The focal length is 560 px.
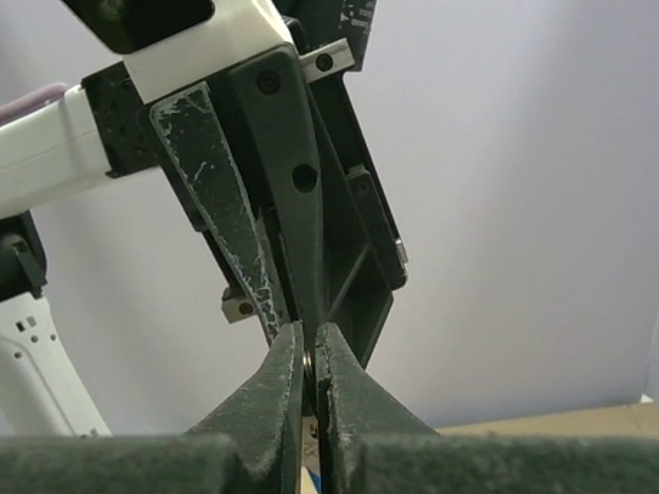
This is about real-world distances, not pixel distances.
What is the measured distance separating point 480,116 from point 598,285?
33.7 cm

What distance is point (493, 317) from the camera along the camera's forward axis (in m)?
0.84

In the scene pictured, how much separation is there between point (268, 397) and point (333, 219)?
122 mm

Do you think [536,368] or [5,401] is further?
[536,368]

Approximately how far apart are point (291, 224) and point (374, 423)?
0.343 feet

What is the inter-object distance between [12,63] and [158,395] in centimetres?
44.6

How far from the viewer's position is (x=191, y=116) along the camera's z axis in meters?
0.19

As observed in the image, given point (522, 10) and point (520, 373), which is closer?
point (522, 10)

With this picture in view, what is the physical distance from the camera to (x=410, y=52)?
695mm

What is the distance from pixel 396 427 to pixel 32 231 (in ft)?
1.43

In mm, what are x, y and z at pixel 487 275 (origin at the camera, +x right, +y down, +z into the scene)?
(229, 42, 821)

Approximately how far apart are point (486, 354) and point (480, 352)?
0.01 metres

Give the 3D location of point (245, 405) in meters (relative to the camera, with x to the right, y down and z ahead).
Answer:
(-0.013, 0.025, 0.088)

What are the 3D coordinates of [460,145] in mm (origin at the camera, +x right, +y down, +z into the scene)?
(171, -133, 750)

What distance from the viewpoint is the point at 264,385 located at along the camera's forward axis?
0.10 metres

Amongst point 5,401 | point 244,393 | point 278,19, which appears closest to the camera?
point 244,393

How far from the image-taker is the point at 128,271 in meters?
0.70

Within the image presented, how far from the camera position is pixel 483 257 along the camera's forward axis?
2.657ft

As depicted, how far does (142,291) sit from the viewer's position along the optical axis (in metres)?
0.71

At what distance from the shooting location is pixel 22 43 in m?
0.59

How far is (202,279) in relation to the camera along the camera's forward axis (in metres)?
0.72

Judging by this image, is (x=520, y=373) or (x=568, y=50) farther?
(x=520, y=373)

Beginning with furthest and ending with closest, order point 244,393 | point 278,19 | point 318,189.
point 278,19 → point 318,189 → point 244,393
